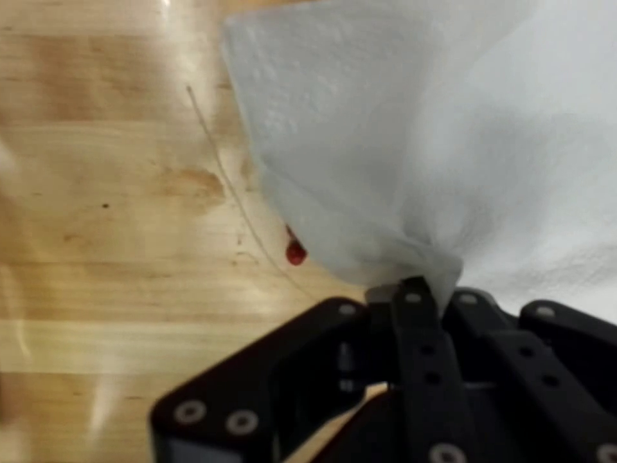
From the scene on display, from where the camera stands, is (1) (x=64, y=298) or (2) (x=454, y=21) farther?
(1) (x=64, y=298)

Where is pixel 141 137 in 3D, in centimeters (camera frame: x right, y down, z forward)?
(-5.6, -3.1, 16.1)

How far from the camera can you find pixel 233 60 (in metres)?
0.15

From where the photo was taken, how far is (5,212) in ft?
0.58

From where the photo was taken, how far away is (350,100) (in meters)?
0.15

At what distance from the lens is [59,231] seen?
0.584ft

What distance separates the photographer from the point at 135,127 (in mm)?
160

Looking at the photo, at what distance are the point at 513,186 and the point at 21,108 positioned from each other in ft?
0.54

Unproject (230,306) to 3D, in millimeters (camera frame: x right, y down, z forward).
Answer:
(-30, 29, 185)

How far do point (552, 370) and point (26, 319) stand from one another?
192 millimetres

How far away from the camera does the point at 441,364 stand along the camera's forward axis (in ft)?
0.30

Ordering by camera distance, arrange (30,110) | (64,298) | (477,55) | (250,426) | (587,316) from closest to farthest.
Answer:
(250,426) < (587,316) < (477,55) < (30,110) < (64,298)

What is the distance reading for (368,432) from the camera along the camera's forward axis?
0.275 ft

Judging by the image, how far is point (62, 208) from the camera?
6.85 inches

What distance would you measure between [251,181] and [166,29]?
0.05m

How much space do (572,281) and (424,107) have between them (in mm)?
81

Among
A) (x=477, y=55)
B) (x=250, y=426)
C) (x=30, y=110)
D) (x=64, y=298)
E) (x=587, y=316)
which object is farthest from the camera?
(x=64, y=298)

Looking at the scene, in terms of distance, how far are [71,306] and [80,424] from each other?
63 millimetres

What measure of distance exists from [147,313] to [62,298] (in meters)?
0.03

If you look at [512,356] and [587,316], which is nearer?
[512,356]

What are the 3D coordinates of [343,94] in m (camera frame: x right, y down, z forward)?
(0.011, -0.043, 0.147)

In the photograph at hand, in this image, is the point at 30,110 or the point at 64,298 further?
the point at 64,298

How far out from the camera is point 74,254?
181 mm
